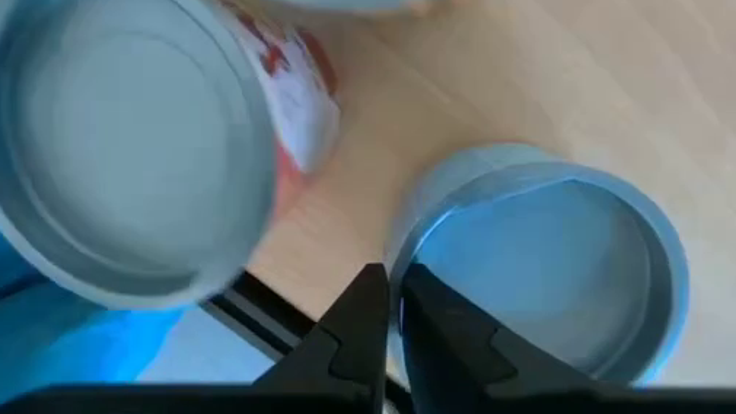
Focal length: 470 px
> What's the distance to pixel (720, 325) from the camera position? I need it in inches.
5.4 inches
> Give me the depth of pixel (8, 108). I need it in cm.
9.0 centimeters
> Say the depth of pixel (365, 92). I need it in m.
0.133 meters
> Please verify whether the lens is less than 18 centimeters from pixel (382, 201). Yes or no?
yes
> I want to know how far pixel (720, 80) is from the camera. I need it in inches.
4.7 inches
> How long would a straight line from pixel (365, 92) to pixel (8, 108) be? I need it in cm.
8.3 centimeters
